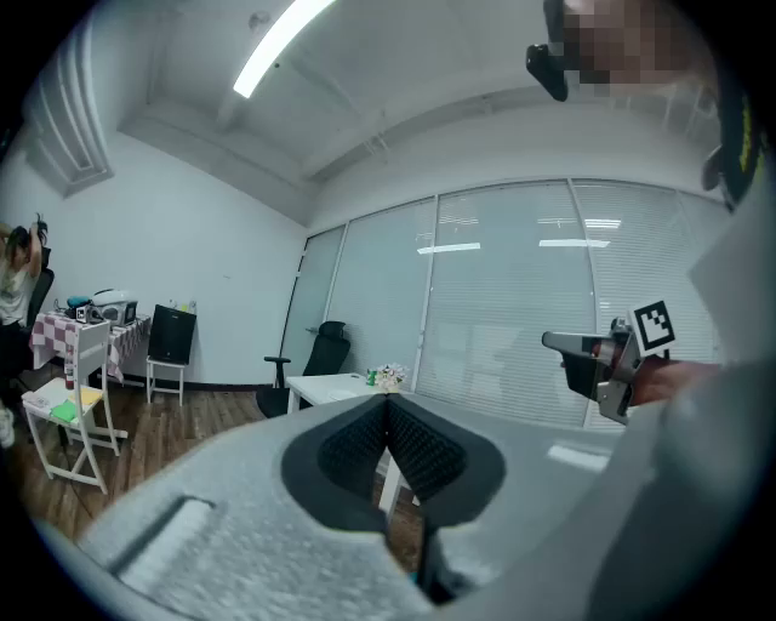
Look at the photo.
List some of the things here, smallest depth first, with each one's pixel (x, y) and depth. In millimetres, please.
1. white flower bunch: [388, 376]; 1043 mm
2. black office chair: [330, 349]; 1579 mm

